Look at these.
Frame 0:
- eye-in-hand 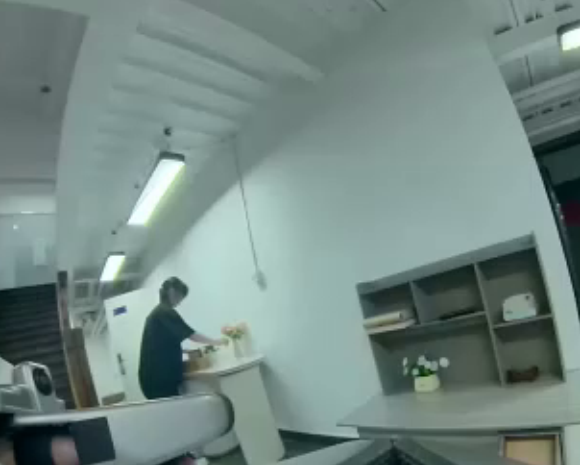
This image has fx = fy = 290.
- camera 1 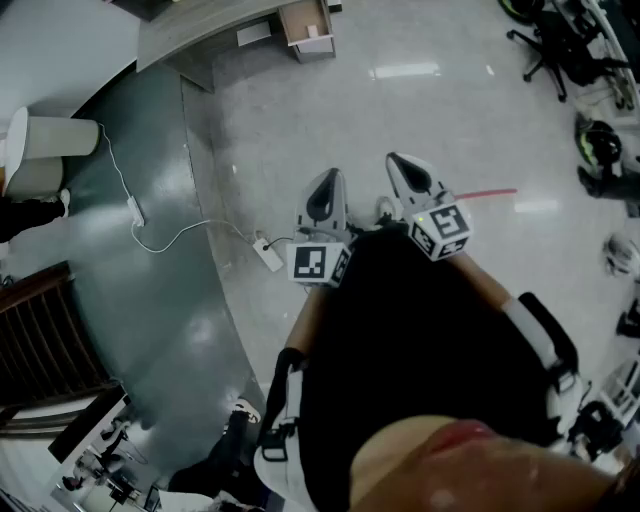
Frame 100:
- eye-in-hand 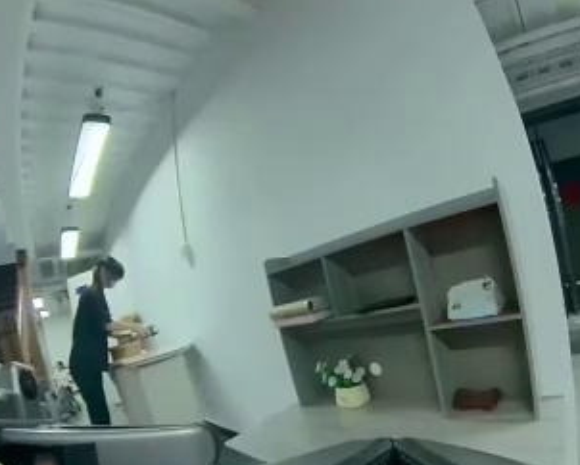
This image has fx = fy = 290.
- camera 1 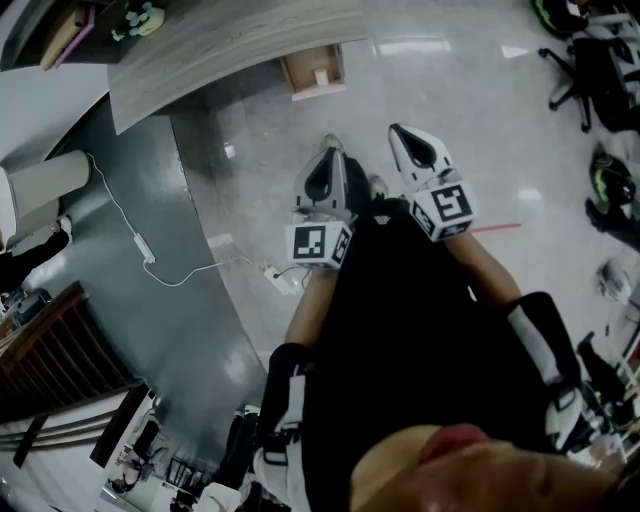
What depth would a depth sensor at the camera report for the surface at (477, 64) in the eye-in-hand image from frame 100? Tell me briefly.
Close to 690 mm.
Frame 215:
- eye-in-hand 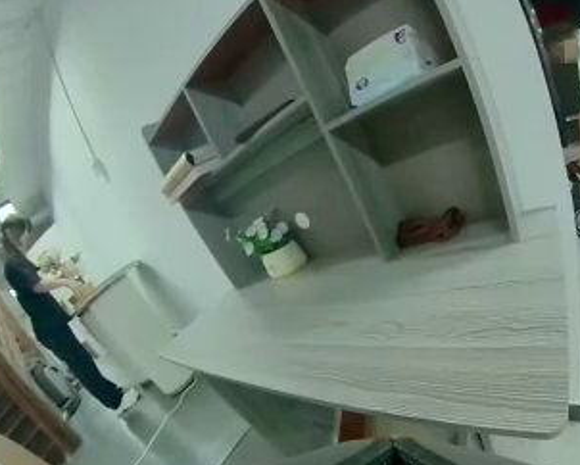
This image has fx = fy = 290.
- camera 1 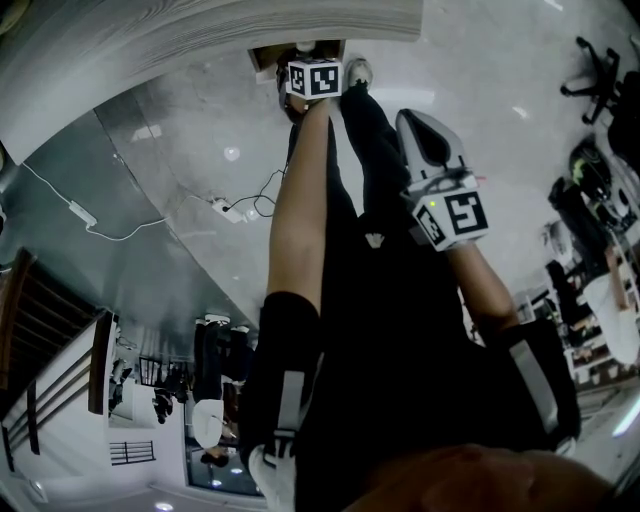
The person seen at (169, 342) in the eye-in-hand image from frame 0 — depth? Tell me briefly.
I'd say 2080 mm.
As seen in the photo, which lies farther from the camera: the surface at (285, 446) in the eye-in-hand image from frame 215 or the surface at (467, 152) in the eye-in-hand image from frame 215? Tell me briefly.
The surface at (285, 446) in the eye-in-hand image from frame 215 is deeper.
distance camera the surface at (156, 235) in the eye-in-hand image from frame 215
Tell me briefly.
1597 mm, roughly.
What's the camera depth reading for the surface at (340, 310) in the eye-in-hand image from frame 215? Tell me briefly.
Estimated at 474 mm.
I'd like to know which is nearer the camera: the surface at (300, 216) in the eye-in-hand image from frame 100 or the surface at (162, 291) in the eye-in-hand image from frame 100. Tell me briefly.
Should be the surface at (300, 216) in the eye-in-hand image from frame 100.
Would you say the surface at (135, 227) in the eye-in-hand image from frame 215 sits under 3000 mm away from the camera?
Yes.
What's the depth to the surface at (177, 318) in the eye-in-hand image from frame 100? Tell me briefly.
It's roughly 2234 mm from the lens.
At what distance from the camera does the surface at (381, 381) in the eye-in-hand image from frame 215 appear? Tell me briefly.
I'd estimate 268 mm.
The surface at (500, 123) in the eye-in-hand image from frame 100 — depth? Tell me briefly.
I'd estimate 640 mm.
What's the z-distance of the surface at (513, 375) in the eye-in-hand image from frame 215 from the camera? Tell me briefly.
172 mm.
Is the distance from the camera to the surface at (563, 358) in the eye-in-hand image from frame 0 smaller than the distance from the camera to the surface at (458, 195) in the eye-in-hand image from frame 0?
Yes.
